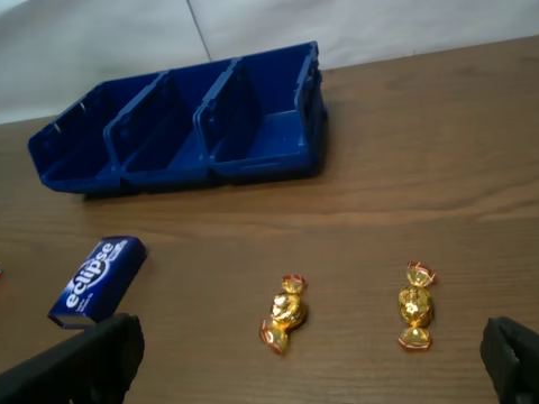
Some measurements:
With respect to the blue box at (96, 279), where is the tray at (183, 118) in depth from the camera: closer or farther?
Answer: farther
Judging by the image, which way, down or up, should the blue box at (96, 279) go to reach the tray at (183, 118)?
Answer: up
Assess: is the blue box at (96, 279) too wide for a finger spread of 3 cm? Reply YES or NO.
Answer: YES
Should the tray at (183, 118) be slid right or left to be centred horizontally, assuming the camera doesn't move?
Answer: right
